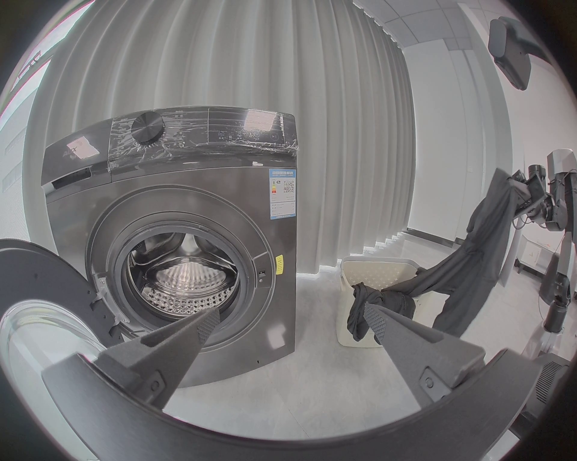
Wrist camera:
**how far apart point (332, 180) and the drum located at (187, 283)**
998 mm

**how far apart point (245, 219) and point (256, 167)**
108 mm

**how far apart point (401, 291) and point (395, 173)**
1425 mm

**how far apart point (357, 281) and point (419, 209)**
1955 mm

